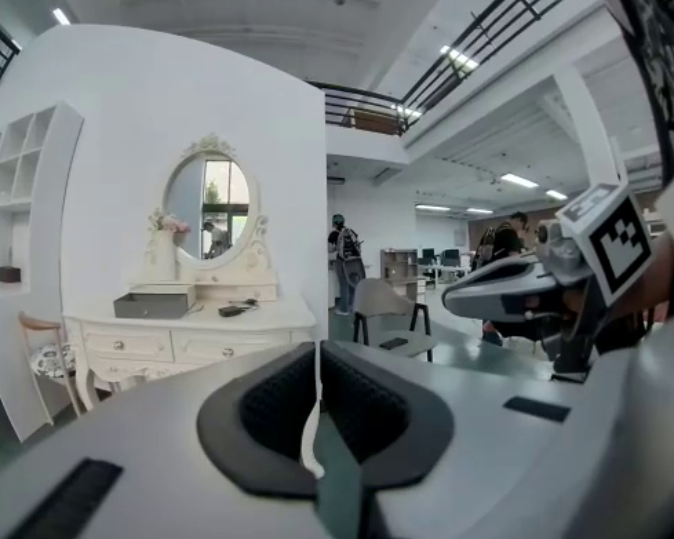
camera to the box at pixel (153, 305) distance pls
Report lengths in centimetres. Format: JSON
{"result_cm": 52.7}

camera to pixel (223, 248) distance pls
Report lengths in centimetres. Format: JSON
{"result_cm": 96.0}

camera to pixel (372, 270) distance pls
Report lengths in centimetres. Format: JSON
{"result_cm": 428.8}

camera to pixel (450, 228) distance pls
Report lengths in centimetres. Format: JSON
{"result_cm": 509.9}

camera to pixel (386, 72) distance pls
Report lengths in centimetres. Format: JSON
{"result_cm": 271.2}

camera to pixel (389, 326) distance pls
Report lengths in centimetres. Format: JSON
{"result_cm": 280.3}

